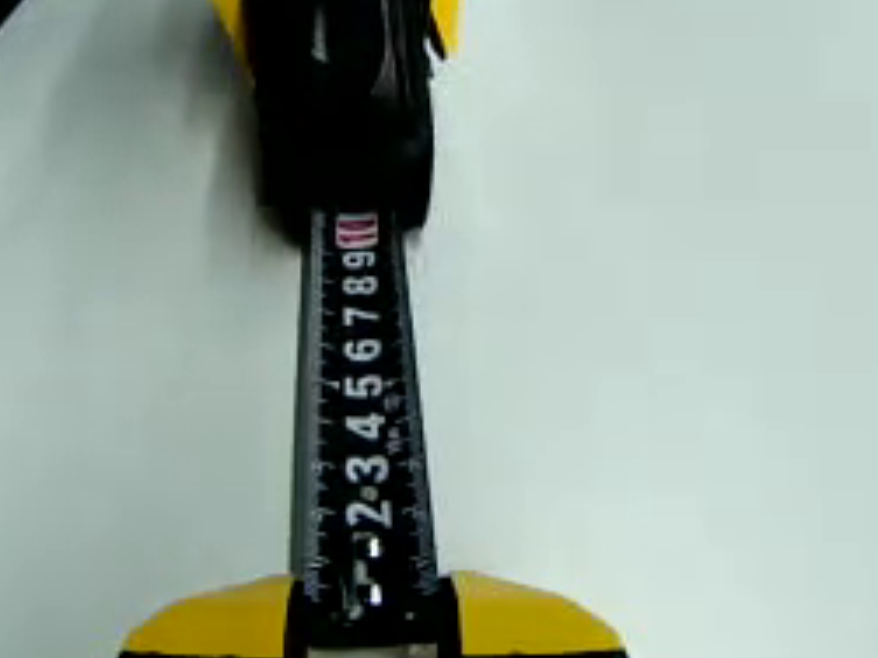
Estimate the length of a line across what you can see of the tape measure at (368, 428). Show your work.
Actual span ≈ 2.5 cm
Endpoints: (297, 432), (423, 425)
Apparent span = sqrt((423 - 297)^2 + (432 - 425)^2) = 126 px
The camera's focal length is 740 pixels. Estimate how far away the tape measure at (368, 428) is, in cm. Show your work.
Depth = focal length * actual span / apparent span = 740 * 2.5 / 126 = 14.7 cm
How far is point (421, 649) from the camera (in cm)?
11.9
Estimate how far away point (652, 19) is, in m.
0.287
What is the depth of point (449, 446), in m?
0.152
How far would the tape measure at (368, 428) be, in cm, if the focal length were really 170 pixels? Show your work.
Depth = focal length * actual span / apparent span = 170 * 2.5 / 126 = 3.4 cm
